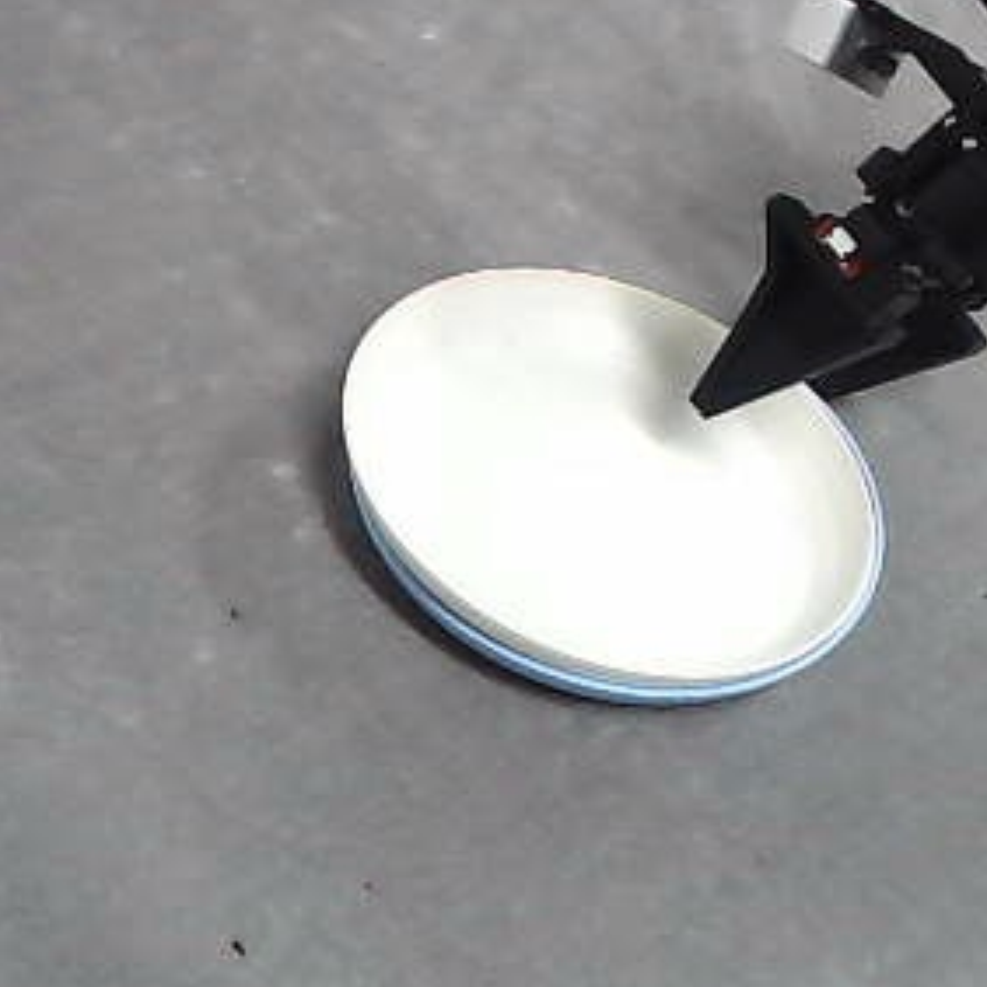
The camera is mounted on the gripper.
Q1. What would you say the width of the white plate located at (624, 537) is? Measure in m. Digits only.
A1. 0.204

